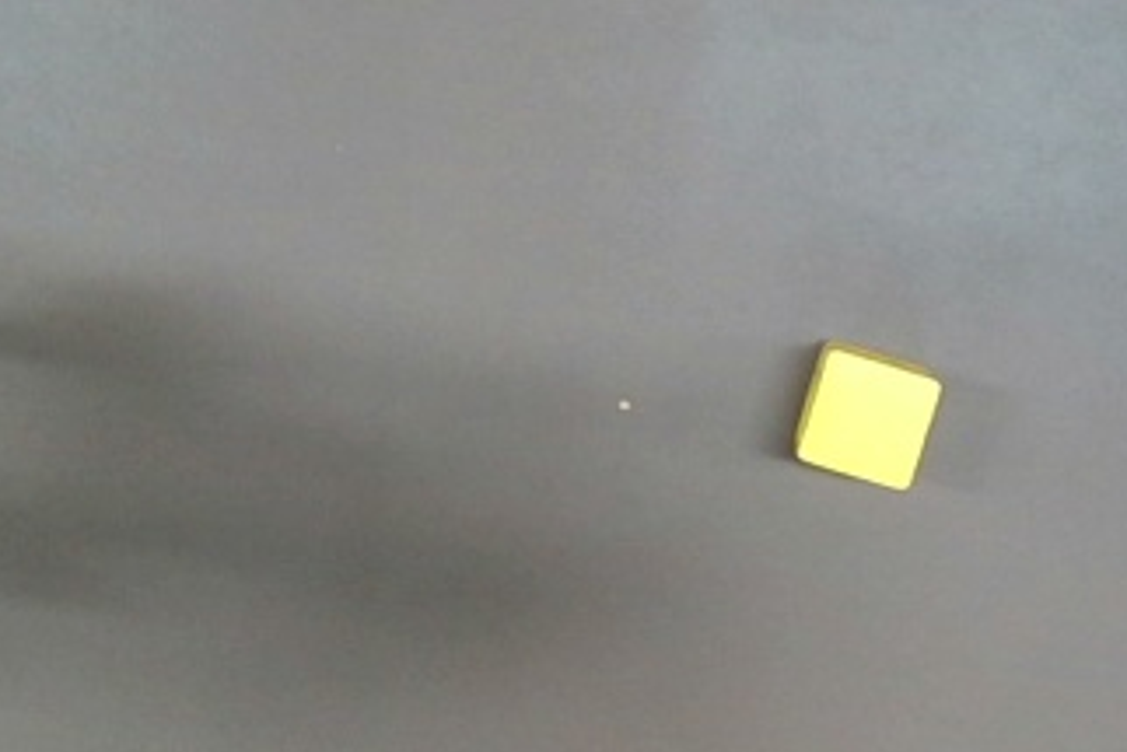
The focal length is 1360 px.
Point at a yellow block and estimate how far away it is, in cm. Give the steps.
Location: (866, 417)
Edges: (810, 397), (926, 436)
Apparent size = √((926 - 810)² + (436 - 397)²) = 122 px
Actual size ≈ 5.2 cm
Distance from the camera = focal length · actual size / apparent size = 1360 · 5.2 / 122 = 58.0 cm
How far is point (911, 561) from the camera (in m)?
0.63
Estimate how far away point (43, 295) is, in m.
0.63
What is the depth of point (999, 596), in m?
0.63
